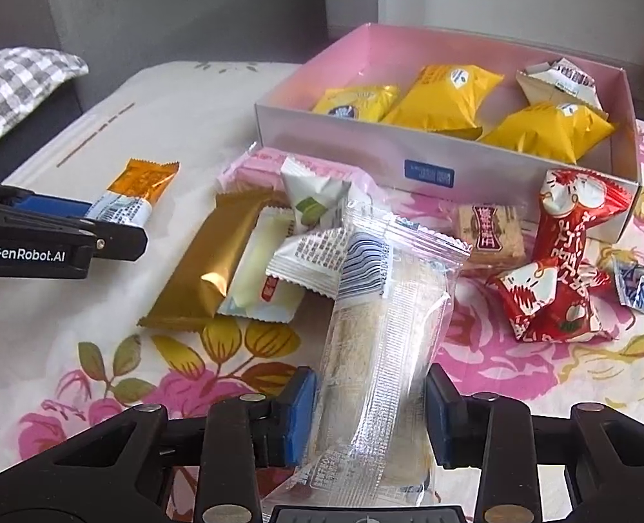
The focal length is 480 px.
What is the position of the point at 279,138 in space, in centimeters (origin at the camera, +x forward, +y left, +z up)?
(32.5, 3.0, 8.5)

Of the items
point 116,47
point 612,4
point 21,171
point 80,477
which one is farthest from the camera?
point 612,4

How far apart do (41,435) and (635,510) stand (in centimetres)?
24.6

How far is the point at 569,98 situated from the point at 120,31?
22.43 inches

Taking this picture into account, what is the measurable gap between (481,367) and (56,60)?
0.537 metres

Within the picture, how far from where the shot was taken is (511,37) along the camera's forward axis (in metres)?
1.111

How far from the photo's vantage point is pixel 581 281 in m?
0.200

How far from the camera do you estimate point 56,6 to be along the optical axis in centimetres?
46.5

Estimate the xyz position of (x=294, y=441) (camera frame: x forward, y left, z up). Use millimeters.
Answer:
(101, 7, -40)

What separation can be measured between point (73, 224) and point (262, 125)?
178mm

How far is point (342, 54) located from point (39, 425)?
37.6cm

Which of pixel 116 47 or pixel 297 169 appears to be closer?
pixel 297 169

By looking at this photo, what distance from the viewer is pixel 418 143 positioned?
27.5 centimetres

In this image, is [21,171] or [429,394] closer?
[429,394]

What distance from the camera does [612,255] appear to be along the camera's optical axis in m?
0.250

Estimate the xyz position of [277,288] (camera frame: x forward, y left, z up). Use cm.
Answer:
(24.5, 2.3, -1.4)

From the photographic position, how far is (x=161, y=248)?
293 millimetres

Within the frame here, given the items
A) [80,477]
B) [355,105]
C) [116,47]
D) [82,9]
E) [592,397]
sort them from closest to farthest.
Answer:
[80,477]
[592,397]
[355,105]
[82,9]
[116,47]

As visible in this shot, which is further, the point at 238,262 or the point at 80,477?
the point at 238,262

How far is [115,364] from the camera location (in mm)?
232

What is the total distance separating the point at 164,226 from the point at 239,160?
2.58 inches

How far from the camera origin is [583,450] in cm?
6.7

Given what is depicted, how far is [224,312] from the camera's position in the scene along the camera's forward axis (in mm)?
227
